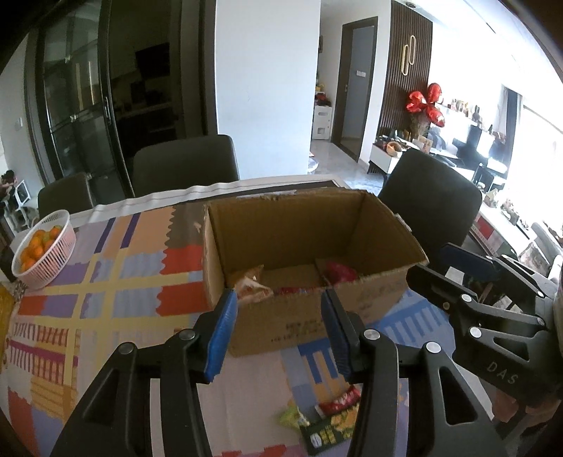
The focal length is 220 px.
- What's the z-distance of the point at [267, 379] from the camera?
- About 241 millimeters
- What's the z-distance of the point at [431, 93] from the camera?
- About 1681 millimeters
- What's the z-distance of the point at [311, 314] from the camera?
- About 201 millimeters
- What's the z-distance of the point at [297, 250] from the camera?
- About 350 millimeters
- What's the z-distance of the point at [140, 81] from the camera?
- About 2132 millimeters
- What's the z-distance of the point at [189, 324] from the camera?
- About 294 millimeters
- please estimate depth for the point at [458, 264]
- About 135 millimeters
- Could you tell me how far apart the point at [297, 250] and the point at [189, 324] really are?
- About 210 millimeters
